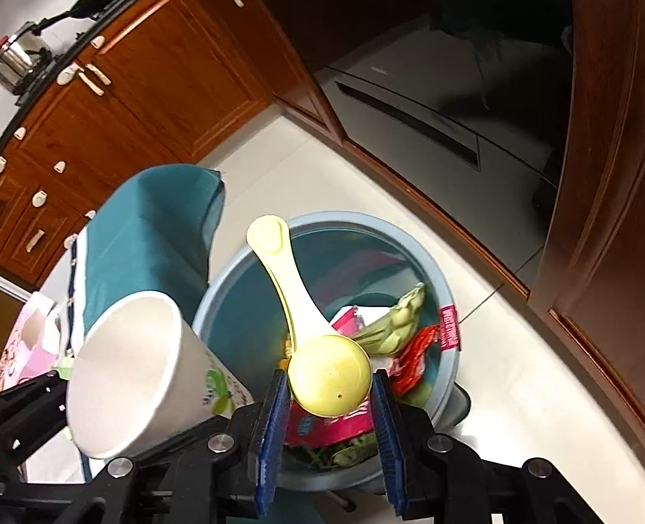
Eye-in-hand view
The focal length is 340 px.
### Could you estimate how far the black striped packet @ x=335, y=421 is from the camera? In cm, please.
Not in the image

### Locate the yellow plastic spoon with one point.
x=329, y=368

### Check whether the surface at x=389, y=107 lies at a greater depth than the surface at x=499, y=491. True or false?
True

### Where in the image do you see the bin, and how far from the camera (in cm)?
x=219, y=305, 31.3 cm

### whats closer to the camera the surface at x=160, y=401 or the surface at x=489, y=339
The surface at x=160, y=401

